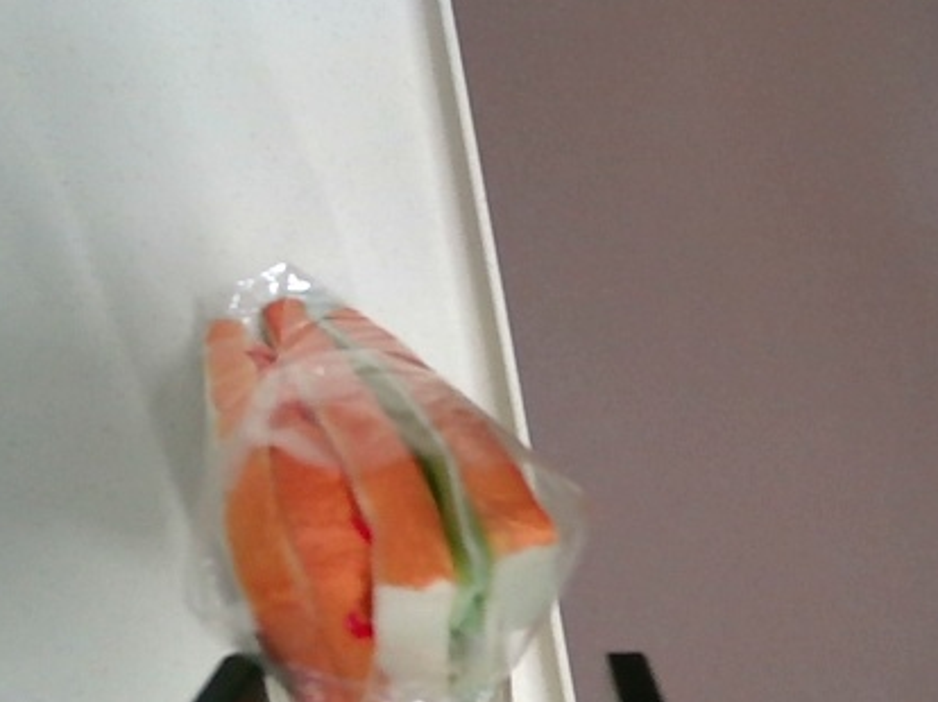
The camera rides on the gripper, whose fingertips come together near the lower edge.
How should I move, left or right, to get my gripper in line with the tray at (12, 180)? That's left.
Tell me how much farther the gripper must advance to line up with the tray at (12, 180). 0.067 meters.
